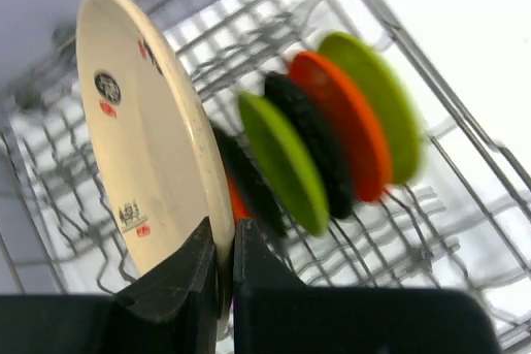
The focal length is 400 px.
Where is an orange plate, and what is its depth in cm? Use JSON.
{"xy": [334, 92], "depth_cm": 28.8}
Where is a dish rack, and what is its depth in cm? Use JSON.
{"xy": [473, 226], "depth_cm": 37.7}
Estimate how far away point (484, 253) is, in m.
0.37
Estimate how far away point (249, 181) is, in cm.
35.0
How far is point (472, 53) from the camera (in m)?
0.40
